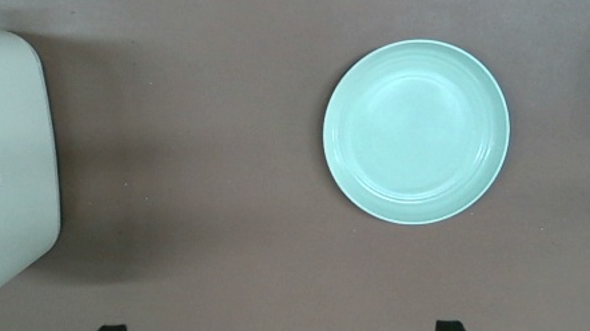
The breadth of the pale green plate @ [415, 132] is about 0.198 m.
